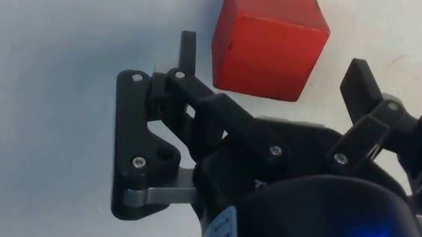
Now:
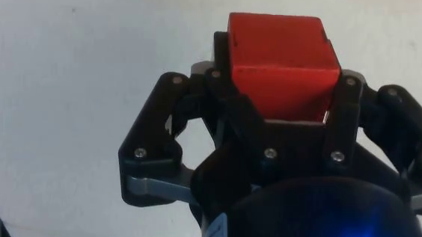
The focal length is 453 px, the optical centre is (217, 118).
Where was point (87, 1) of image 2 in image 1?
out of view
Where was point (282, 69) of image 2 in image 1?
moved
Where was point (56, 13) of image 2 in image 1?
out of view
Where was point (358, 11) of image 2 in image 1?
out of view
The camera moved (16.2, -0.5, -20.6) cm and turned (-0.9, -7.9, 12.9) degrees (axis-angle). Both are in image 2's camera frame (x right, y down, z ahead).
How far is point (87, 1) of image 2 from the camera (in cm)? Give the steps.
In image 1: out of view, so can't triangulate
Depth ≈ 44.6 cm
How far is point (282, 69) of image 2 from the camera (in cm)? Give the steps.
In image 1: it moved, so can't triangulate
Depth ≈ 17.8 cm
